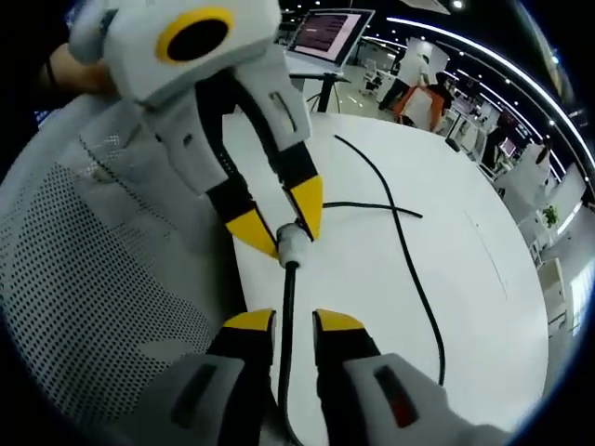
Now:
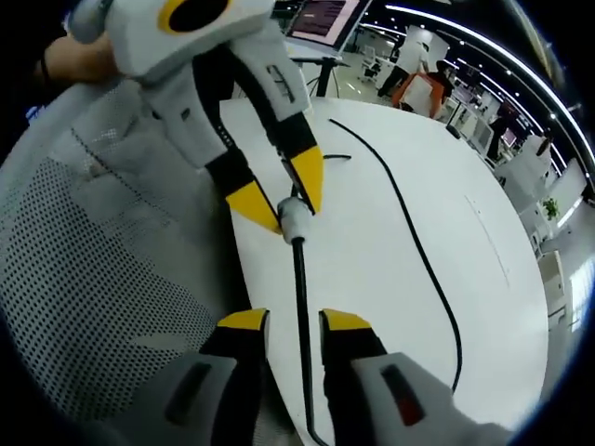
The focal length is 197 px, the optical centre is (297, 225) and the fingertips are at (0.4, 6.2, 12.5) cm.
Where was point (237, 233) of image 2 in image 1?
[236, 249]
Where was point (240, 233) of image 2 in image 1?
[239, 250]
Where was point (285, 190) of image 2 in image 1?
[285, 212]
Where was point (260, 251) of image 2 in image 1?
[258, 267]
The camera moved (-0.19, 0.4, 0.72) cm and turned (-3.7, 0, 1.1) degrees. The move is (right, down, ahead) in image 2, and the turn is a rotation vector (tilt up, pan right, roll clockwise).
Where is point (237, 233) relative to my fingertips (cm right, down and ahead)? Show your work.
Same point in image 1: (236, 249)
Lens distortion: small
Without the rotation = (236, 249) rotated by (3.7, 0, -1.1) degrees = (237, 237)
Disparity in y = 237 - 233 = 4 px, too small to triangulate
Estimated depth ≈ 23.5 cm
Right of the camera ≈ -7.4 cm
Down from the camera ≈ 1.1 cm
From the fingertips = (right, down, depth) - fingertips = (-7.4, 1.1, 23.5) - (0.4, 6.2, 12.5) = (-7.8, -5.1, 11.0) cm
If I closed now, would that point be between the fingertips? no
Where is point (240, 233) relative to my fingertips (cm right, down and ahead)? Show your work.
Same point in image 1: (239, 250)
Lens distortion: small
Without the rotation = (239, 250) rotated by (3.7, 0, -1.1) degrees = (240, 238)
Disparity in y = 238 - 233 = 5 px, too small to triangulate
Estimated depth ≈ 23.6 cm
Right of the camera ≈ -7.1 cm
Down from the camera ≈ 1.1 cm
From the fingertips = (right, down, depth) - fingertips = (-7.1, 1.1, 23.6) - (0.4, 6.2, 12.5) = (-7.5, -5.1, 11.1) cm
If I closed now, would that point be between the fingertips? no
